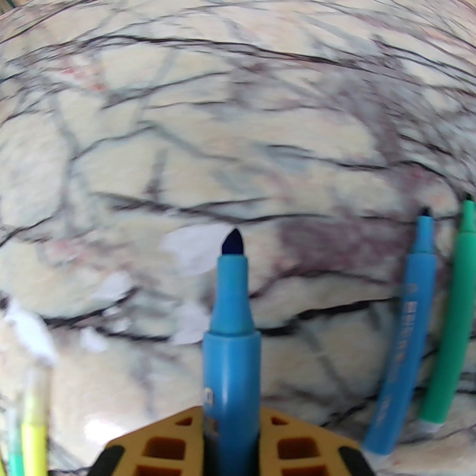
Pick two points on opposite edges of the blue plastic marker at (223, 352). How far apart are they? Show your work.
Physical size ≈ 1.3 cm
Edges: (202, 352), (260, 352)
Size in the image = 260 - 202 = 58 px
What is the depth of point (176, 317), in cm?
14.0
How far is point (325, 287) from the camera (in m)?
0.135
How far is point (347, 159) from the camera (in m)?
0.151
